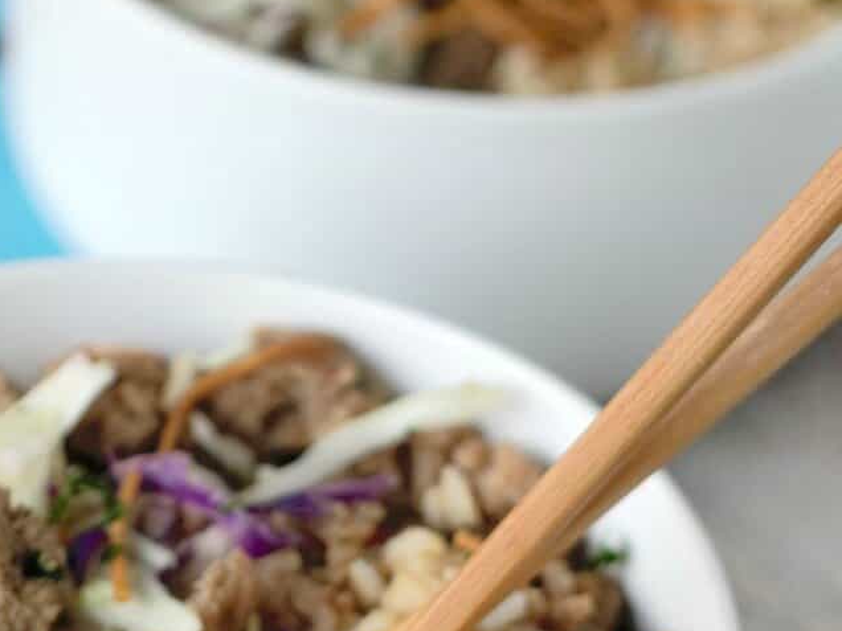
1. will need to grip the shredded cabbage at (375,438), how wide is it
That'd be about 0.6 cm.
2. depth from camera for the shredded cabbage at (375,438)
That's 48.4 cm.
